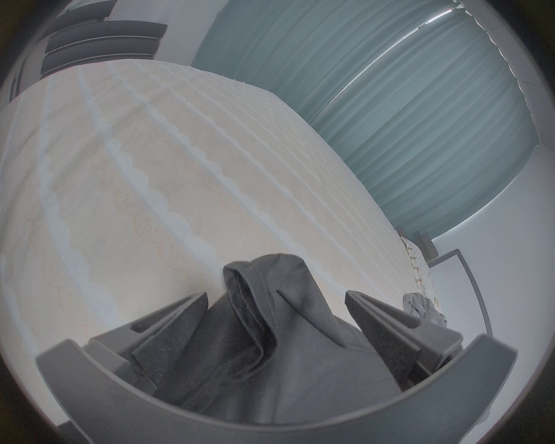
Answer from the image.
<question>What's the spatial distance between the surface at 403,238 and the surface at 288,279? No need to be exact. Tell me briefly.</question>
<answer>That's roughly 140 centimeters.</answer>
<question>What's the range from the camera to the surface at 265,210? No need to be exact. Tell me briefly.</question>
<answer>Close to 18 centimeters.</answer>
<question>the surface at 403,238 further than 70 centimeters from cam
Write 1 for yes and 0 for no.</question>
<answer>1</answer>
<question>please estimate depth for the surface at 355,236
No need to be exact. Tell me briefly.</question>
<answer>32 centimeters from the camera.</answer>
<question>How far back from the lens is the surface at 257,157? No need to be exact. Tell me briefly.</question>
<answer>23 centimeters or so.</answer>
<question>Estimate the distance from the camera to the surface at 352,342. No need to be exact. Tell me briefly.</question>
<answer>I'd estimate 14 centimeters.</answer>
